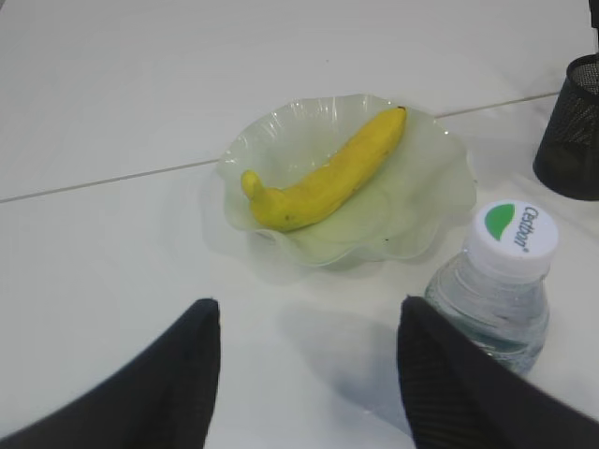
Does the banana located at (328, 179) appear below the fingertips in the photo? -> No.
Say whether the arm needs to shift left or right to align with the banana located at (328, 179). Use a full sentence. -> In the photo, the banana located at (328, 179) is found to the right of the gripper.
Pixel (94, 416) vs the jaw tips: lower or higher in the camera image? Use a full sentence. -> Pixel (94, 416) is lower in the camera image.
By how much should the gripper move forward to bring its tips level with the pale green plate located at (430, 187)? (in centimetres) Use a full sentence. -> Measured along the approach axis, the fingertips are short of the pale green plate located at (430, 187) by 29.7 cm.
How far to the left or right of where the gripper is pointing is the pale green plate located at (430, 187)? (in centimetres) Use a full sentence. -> To be in line with the pale green plate located at (430, 187), the fingertips should slide 11.3 cm right.
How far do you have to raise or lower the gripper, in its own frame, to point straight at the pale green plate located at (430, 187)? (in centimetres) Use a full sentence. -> The TCP, moving up or down in gripper coordinates to center on the pale green plate located at (430, 187), needs to go 5.5 cm down.
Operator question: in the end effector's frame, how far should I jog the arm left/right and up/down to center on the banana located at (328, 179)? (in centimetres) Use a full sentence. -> The in-plane displacement from the gripper axis to the banana located at (328, 179) amounts to 2.0 cm right and 4.7 cm down.
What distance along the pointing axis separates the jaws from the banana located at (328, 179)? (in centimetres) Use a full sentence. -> The fingertips would come level with the banana located at (328, 179) after a forward move of 29.5 cm.
